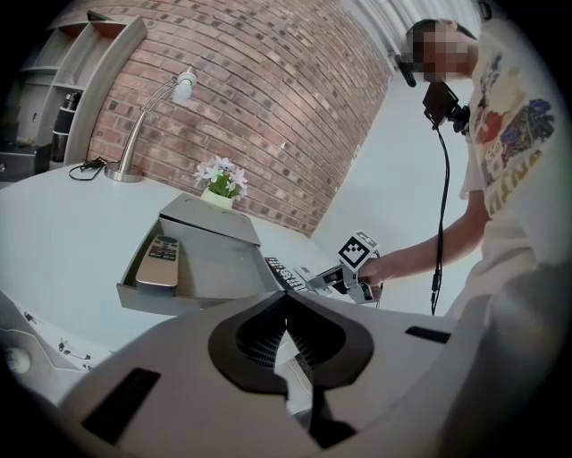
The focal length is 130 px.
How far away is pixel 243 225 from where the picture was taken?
38.8 cm

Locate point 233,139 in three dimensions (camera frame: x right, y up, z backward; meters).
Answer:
(-0.219, 0.381, -0.512)

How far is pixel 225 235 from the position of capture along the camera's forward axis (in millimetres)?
291

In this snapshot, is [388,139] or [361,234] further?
[388,139]

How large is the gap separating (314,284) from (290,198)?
0.555 m

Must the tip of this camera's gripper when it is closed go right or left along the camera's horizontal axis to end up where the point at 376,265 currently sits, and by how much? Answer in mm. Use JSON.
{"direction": "right", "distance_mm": 195}

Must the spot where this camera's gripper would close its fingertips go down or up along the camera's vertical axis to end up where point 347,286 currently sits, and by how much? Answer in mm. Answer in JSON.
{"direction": "down", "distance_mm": 83}

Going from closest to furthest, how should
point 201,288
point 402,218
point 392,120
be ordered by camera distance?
point 201,288, point 402,218, point 392,120

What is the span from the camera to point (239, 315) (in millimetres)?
68

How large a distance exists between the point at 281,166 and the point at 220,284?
62.9cm

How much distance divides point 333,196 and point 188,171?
901 mm

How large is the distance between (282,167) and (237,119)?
1.049 ft

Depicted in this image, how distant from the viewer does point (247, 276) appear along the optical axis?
0.265 meters

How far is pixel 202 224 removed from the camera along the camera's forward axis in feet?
0.892

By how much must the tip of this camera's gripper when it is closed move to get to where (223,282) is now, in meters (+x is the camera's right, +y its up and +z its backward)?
(-0.115, -0.047, -0.110)

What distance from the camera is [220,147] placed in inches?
19.79

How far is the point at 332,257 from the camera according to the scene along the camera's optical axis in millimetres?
869

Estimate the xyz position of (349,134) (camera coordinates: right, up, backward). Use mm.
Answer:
(449, 624, -764)

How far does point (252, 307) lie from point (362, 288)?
0.289 metres

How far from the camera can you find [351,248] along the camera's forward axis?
27.5 centimetres

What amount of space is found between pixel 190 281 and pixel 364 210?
0.909 metres

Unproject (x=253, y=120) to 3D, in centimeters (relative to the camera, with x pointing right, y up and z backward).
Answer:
(-13.6, 47.4, -50.7)

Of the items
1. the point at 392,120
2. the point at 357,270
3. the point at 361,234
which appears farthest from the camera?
the point at 392,120

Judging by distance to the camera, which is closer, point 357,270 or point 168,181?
point 357,270

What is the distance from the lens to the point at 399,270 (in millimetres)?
232

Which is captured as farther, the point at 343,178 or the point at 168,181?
the point at 343,178

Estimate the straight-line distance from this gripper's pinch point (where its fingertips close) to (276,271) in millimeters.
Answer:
216
